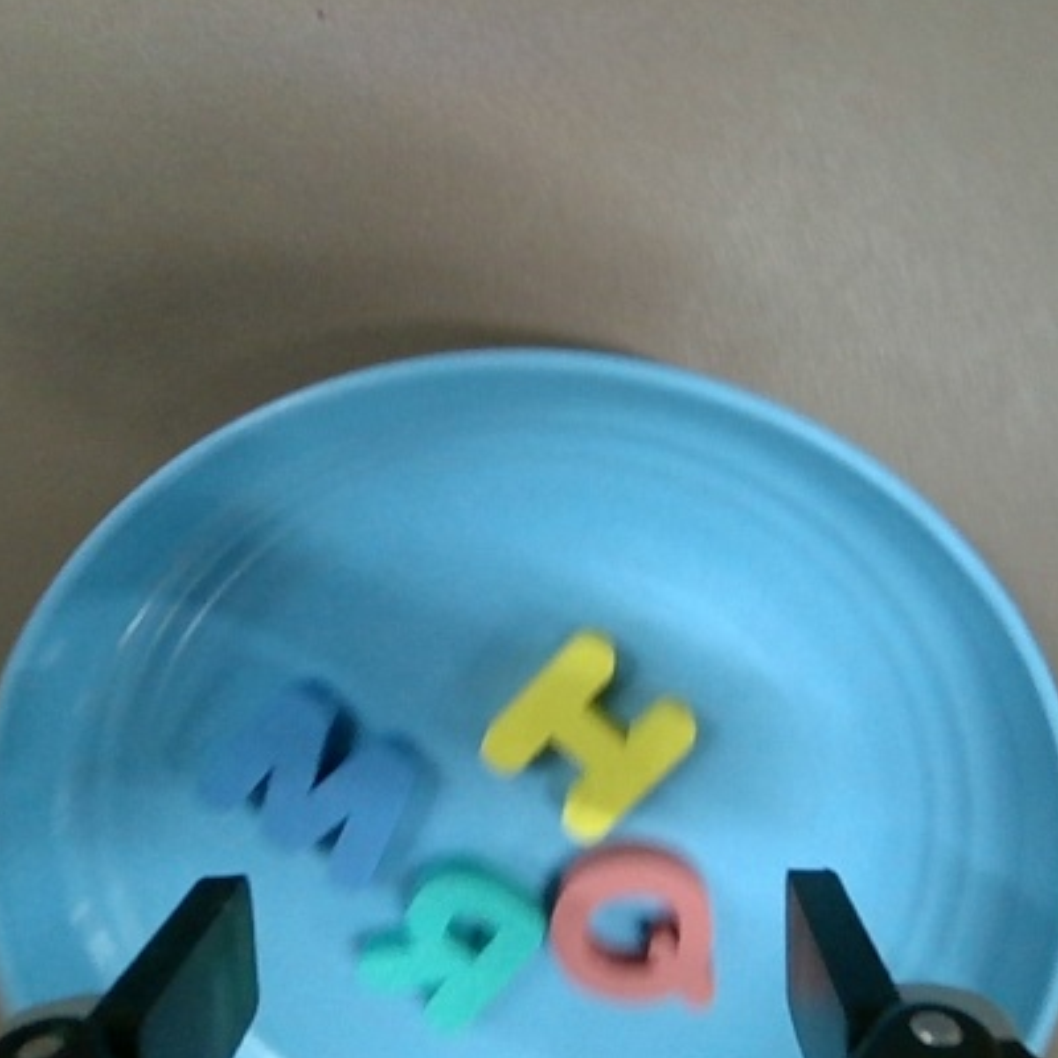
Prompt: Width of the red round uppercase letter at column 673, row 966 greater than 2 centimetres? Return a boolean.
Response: True

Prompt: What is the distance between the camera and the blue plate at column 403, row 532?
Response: Depth: 18.4 centimetres.

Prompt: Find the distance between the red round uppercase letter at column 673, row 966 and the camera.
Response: That's 19.9 centimetres.

